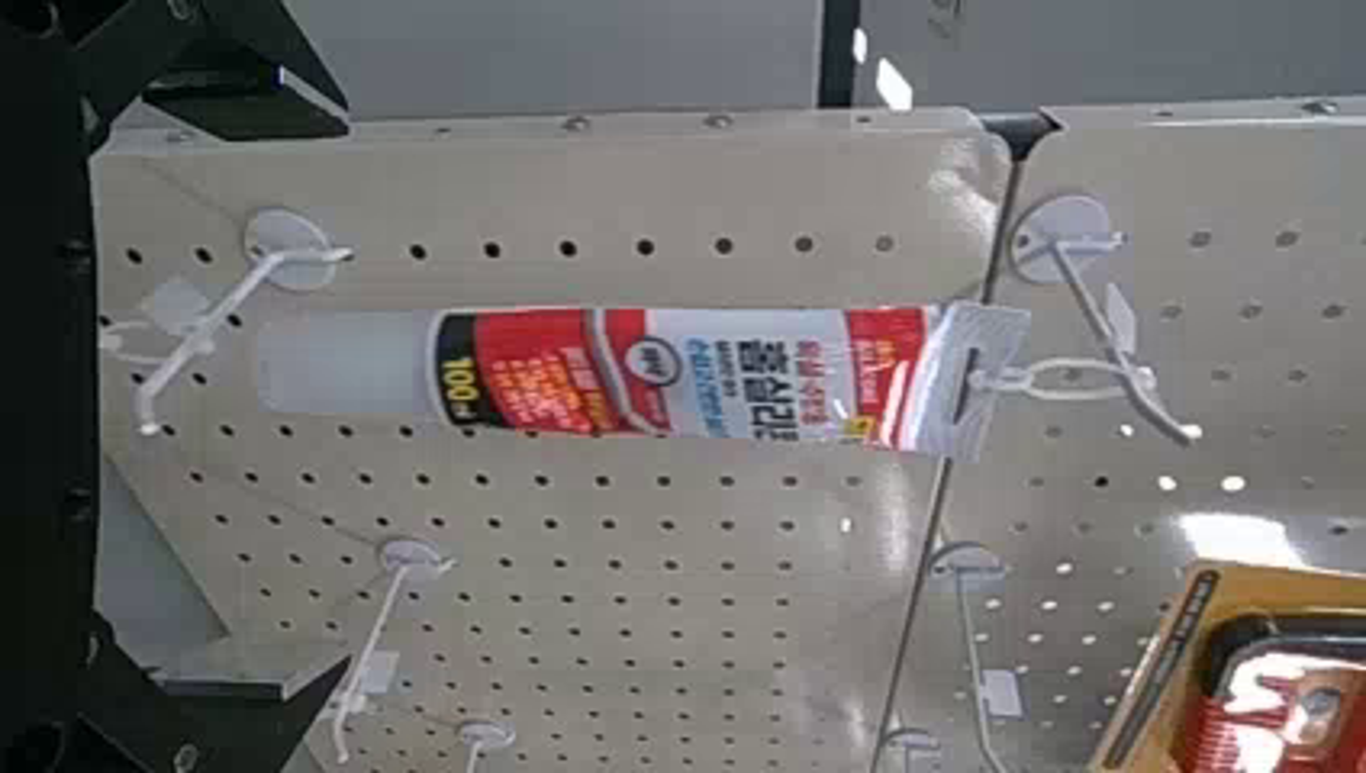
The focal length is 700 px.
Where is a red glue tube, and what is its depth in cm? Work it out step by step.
Pixel: (790, 378)
Edges: (259, 378), (961, 378)
Apparent size = 961 - 259 = 702 px
Real size ≈ 19.2 cm
Depth = focal length · real size / apparent size = 700 · 19.2 / 702 = 19.1 cm
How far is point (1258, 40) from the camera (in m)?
0.24
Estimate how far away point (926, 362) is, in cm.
18.1
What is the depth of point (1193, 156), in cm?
23.0
